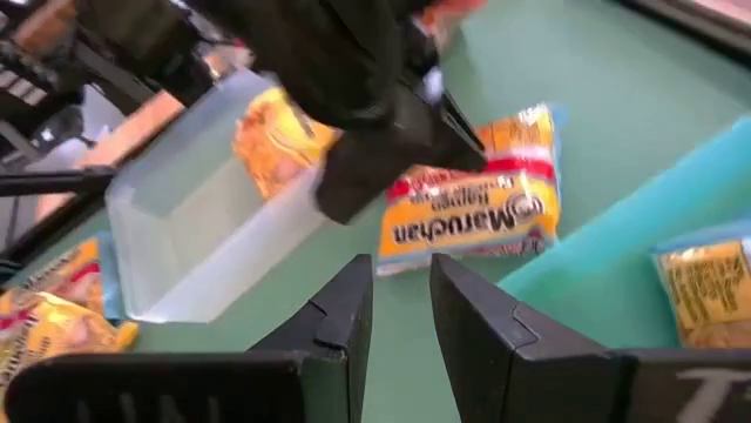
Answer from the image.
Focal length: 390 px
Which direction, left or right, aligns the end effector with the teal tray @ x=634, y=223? right
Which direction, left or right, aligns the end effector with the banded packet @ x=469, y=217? right
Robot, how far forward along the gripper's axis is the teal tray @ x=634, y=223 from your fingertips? 98 mm
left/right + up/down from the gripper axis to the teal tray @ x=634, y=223 right by 133 mm; down by 24 mm
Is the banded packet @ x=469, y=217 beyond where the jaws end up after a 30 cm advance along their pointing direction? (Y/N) N
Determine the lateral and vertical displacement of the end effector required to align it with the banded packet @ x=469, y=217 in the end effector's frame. right by 51 mm; down by 35 mm
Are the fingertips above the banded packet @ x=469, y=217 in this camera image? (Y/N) N
